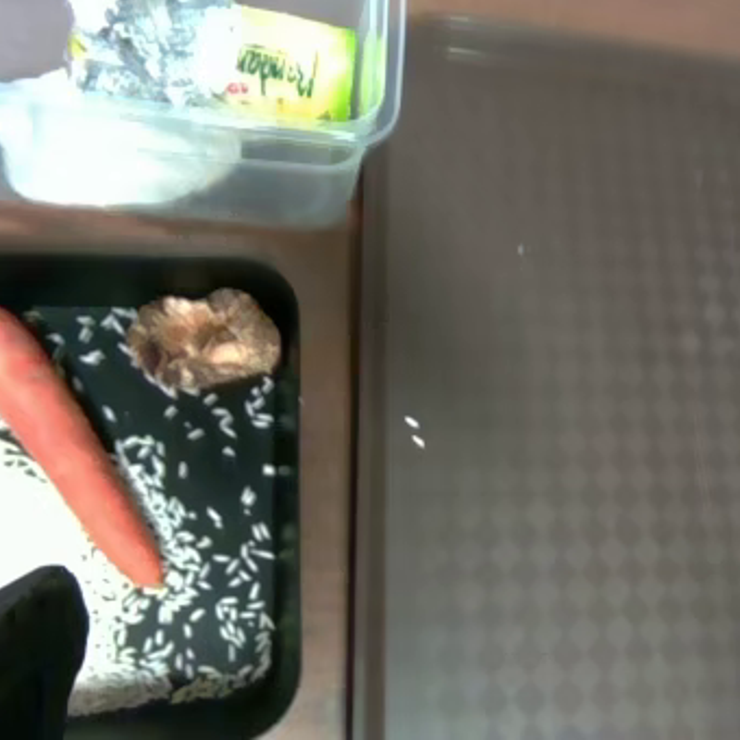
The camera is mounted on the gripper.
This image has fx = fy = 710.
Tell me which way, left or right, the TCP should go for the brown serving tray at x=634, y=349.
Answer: right
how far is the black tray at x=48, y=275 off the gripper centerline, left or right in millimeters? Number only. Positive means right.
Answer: -159
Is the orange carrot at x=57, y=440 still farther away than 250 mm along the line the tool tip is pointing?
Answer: nope
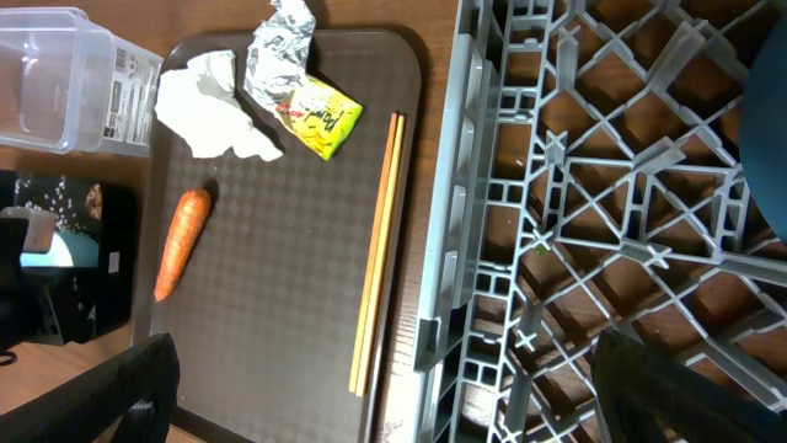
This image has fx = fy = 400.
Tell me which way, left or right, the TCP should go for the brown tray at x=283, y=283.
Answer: left
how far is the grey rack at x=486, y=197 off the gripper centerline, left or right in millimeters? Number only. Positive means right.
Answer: 69
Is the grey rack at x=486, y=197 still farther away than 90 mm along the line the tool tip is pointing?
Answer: yep
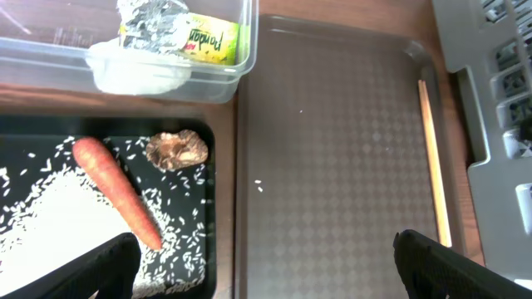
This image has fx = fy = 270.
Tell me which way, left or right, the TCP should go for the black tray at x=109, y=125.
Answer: left
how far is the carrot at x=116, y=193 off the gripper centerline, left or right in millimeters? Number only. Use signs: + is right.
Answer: -150
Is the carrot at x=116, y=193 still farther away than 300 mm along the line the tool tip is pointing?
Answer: nope
